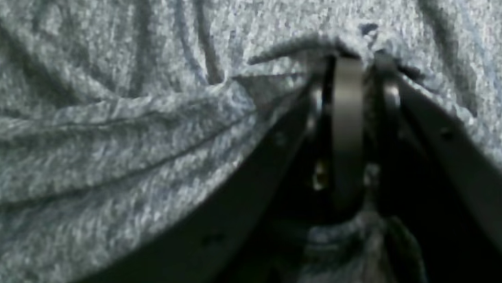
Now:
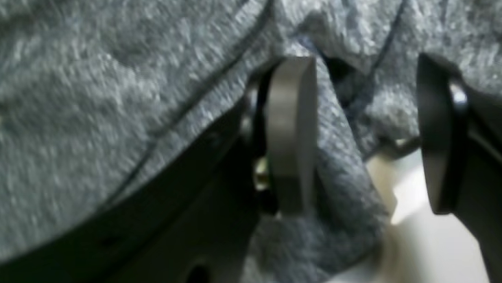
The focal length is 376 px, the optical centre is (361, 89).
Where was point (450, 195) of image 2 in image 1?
on the gripper
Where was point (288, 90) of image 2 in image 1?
moved
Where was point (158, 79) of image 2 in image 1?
out of view
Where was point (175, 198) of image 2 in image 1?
on the gripper
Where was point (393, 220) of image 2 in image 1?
out of view
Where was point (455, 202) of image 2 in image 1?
on the gripper
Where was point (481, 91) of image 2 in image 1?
out of view
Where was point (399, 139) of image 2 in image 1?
out of view
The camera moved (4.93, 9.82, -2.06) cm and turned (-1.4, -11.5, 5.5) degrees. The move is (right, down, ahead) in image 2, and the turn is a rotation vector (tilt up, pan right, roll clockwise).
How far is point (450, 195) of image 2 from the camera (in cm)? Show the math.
In image 1: it moves with the camera, so can't triangulate
Depth: about 9.3 cm
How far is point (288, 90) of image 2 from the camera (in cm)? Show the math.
In image 1: it moved, so can't triangulate
Depth: about 8.6 cm
